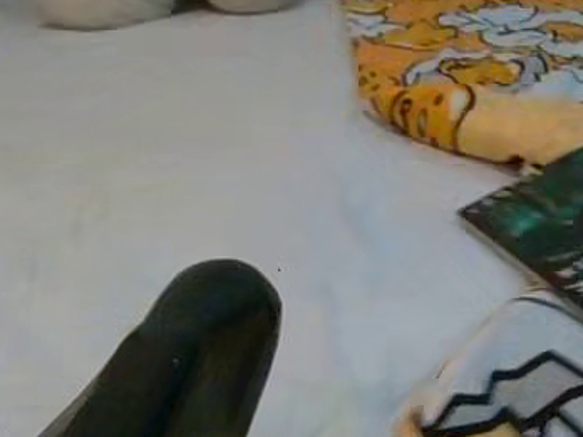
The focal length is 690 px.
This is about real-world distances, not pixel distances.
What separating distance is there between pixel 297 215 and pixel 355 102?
10.71 inches

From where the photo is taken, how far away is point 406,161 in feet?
2.083

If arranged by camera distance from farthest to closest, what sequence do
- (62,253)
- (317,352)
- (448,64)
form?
(448,64), (62,253), (317,352)

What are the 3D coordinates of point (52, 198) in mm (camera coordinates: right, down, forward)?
(-207, -17, 639)

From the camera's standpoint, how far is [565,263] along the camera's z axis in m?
0.427

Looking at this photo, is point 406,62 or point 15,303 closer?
point 15,303

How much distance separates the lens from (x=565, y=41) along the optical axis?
915mm

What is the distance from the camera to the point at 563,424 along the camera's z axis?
33.2cm

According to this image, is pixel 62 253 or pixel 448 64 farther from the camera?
pixel 448 64

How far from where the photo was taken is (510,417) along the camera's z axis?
1.113 ft

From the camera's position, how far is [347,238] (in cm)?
52.2

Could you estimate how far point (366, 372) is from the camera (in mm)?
393

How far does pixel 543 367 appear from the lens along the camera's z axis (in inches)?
13.89

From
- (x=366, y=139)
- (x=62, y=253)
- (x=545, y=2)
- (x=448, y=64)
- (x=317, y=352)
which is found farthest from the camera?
(x=545, y=2)

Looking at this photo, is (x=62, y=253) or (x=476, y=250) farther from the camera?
(x=62, y=253)

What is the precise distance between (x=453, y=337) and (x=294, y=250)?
0.158 metres

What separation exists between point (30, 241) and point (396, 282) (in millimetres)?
294

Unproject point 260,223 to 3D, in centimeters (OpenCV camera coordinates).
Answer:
(-2.3, 0.4, 56.1)

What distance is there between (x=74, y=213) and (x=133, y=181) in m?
0.069

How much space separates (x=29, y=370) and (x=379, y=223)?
262 mm

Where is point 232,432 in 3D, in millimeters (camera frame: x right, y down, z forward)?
(-8, 28, 90)

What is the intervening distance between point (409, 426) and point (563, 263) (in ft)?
0.526

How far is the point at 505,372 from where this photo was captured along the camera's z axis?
35.6 centimetres
